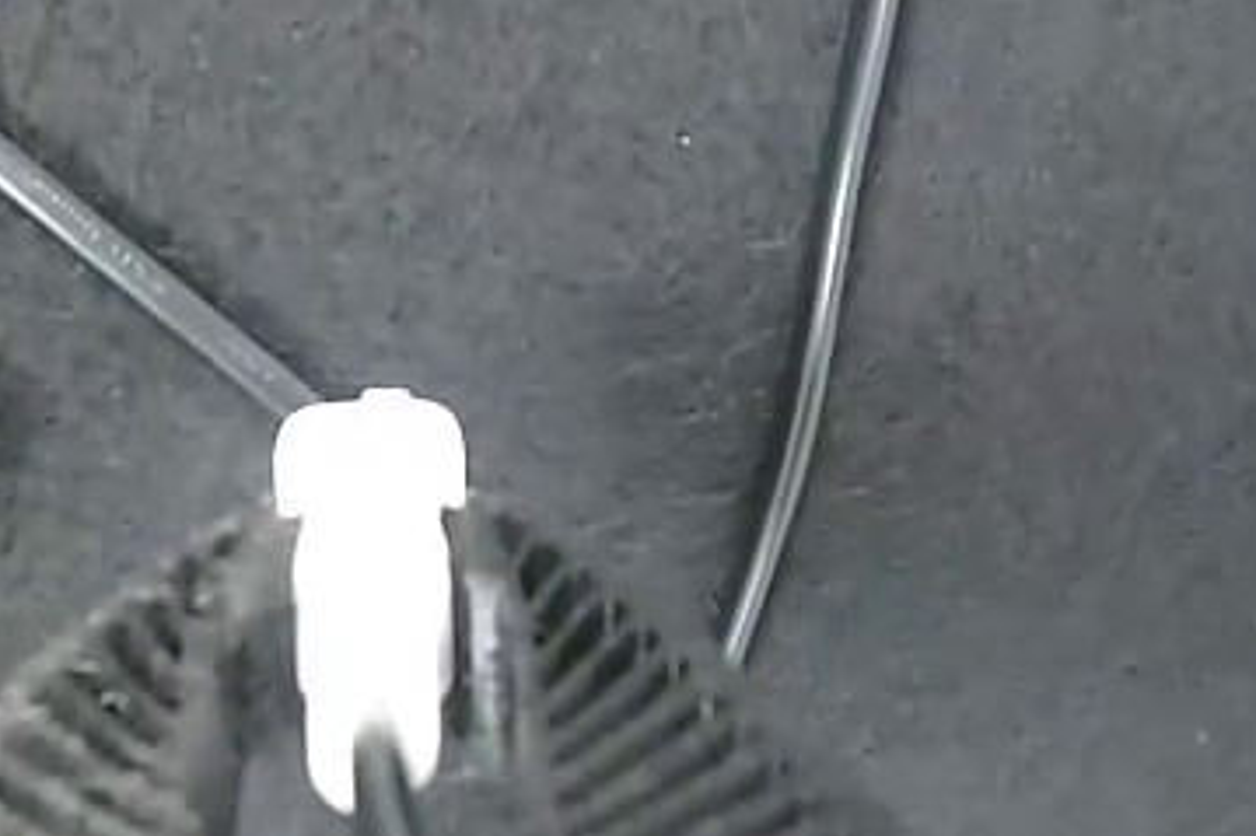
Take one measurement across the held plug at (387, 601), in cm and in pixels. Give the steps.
Real span ≈ 1.2 cm
Opposite edges: (295, 601), (449, 601)
Span in the image = 449 - 295 = 154 px
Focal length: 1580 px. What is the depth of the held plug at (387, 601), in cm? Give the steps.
Depth = focal length · real span / span in the image = 1580 · 1.2 / 154 = 12.3 cm
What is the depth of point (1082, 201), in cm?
16.8
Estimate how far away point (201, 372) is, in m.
0.166
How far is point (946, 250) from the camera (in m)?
0.168
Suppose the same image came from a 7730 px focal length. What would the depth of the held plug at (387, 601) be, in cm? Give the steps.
Depth = focal length · real span / span in the image = 7730 · 1.2 / 154 = 60.2 cm
